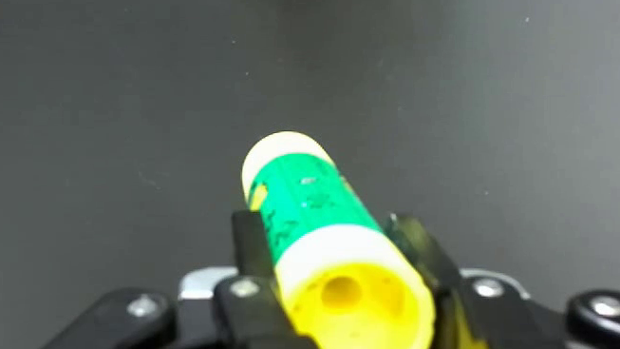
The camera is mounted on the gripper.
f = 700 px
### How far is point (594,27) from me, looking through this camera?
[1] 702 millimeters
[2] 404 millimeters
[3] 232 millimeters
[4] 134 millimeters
2

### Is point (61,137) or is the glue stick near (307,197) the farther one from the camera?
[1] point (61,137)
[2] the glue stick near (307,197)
1

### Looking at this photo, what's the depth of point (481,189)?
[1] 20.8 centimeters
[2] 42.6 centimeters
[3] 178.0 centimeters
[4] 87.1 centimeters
2

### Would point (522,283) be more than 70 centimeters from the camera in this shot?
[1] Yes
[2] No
2

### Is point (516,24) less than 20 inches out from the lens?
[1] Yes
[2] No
1

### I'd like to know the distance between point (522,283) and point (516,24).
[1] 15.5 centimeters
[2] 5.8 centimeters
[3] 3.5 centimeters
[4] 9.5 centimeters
1

